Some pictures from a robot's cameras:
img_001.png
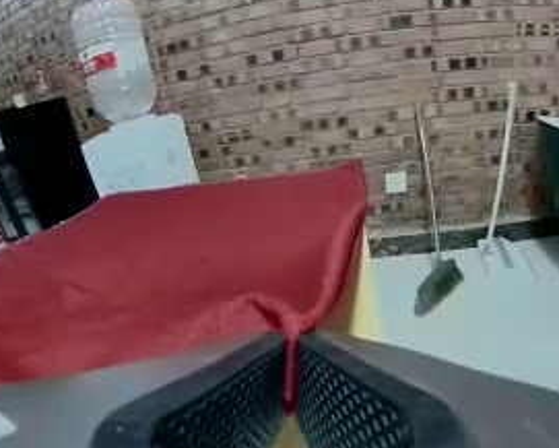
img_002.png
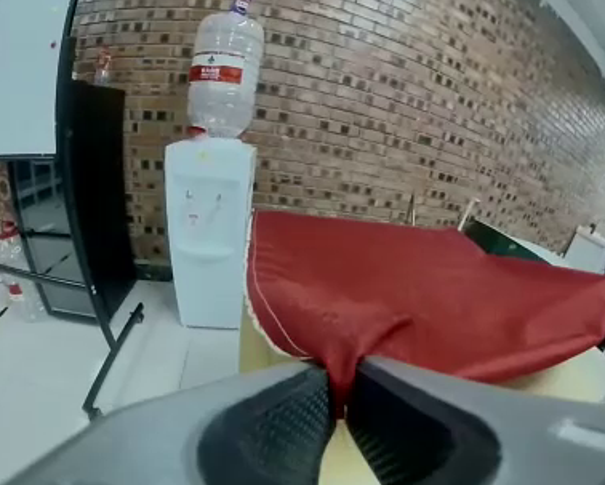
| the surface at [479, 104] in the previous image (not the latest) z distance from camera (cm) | 107.1 |
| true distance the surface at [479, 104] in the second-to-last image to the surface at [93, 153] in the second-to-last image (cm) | 151.7 |
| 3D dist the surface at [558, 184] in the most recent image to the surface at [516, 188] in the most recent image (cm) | 69.4 |
